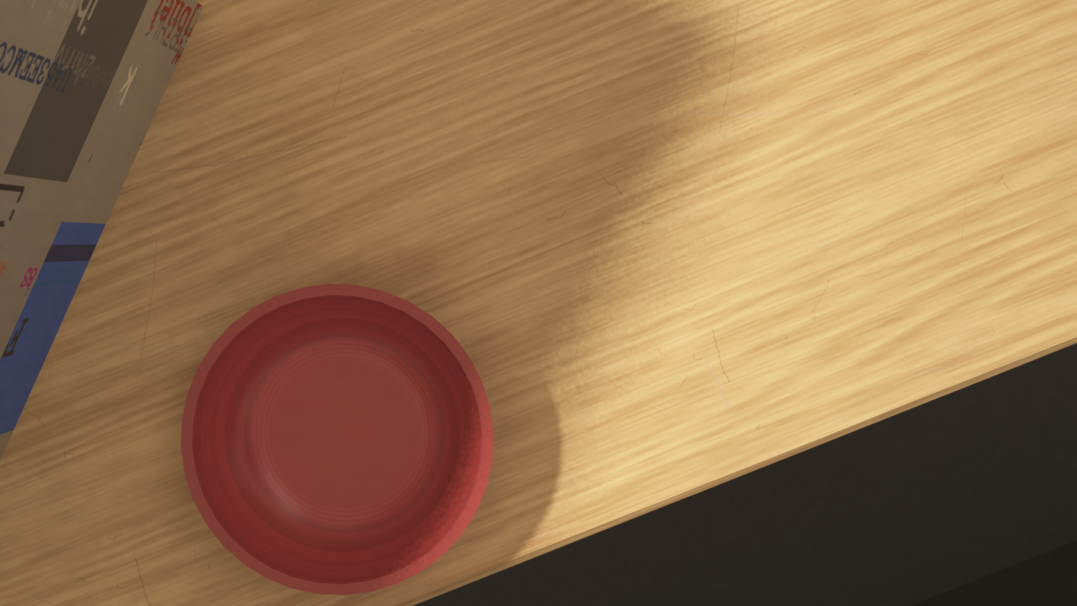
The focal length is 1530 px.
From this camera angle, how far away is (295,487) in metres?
0.42

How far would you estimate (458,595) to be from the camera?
3.424 ft

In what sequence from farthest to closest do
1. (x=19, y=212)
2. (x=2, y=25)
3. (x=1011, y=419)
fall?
(x=1011, y=419), (x=19, y=212), (x=2, y=25)

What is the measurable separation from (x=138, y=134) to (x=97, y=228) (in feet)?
0.09

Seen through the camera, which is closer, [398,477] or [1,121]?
[1,121]

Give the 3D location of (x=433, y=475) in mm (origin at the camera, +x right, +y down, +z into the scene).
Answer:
(-29, 48, 420)

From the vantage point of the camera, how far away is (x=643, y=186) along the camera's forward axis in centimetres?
42.4

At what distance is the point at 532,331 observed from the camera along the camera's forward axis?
42.5cm

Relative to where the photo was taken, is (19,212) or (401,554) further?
(401,554)

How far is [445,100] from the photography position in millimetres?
423

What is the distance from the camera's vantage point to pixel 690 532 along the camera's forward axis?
1.04 meters

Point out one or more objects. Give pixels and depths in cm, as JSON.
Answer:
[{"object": "bowl", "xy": [337, 439], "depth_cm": 42.2}]

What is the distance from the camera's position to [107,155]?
1.302 ft

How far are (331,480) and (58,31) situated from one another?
15.2 cm

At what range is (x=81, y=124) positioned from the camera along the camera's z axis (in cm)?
36.6

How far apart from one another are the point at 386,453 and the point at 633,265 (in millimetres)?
86

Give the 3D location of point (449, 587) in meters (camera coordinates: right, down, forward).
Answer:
(-0.025, 0.080, 0.429)

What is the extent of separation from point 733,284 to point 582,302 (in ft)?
0.14
